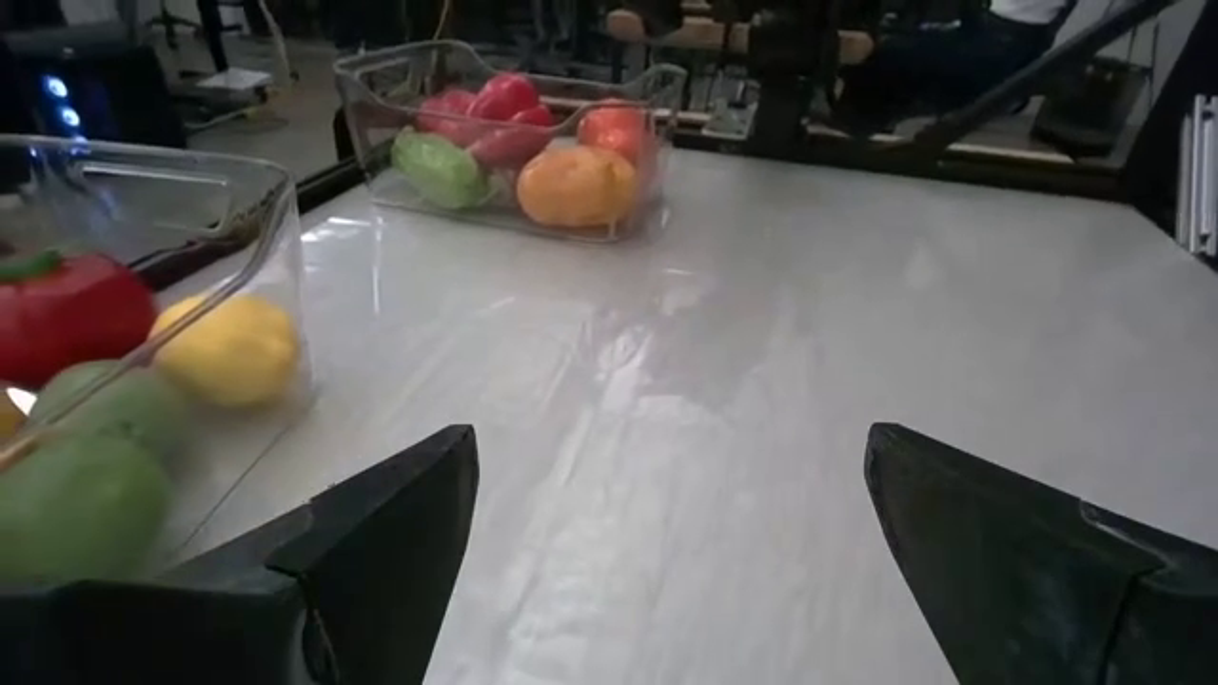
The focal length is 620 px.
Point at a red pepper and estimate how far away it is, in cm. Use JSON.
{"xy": [78, 305], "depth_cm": 25.7}
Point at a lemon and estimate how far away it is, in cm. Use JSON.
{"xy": [231, 358], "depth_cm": 26.0}
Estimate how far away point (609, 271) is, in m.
0.438
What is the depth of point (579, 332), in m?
0.372
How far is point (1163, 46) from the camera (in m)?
0.576
